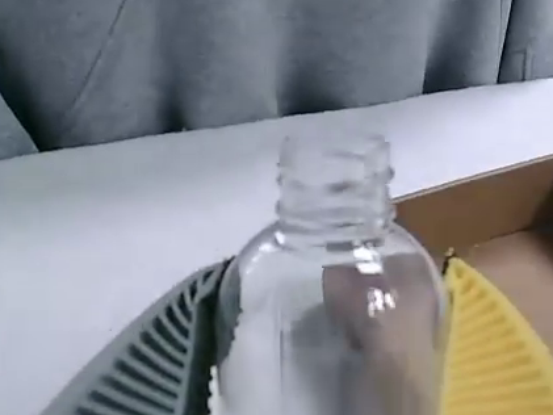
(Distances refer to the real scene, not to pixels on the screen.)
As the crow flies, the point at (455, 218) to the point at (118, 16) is 0.259 m.
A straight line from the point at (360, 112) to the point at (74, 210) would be 0.236 m long.
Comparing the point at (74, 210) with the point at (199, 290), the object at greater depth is the point at (74, 210).
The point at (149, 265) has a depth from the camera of 0.376 m.
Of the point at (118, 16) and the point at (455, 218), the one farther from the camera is the point at (118, 16).
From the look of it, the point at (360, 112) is 0.489 m from the camera.
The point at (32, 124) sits 0.461 m from the camera.
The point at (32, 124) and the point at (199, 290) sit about 0.398 m from each other.
